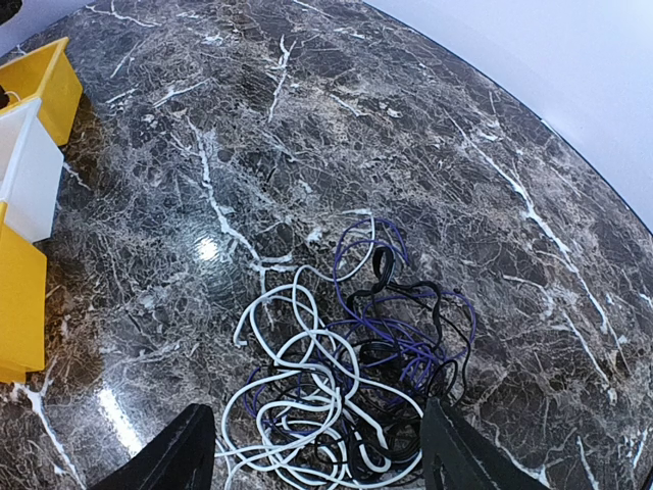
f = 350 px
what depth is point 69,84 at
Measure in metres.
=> 0.308 metres
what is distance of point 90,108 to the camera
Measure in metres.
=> 0.334 metres
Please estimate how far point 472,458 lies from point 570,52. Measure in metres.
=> 0.443 metres
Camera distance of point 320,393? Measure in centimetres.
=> 21.6 centimetres
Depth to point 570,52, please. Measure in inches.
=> 11.5 inches
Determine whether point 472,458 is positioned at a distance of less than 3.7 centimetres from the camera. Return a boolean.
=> False
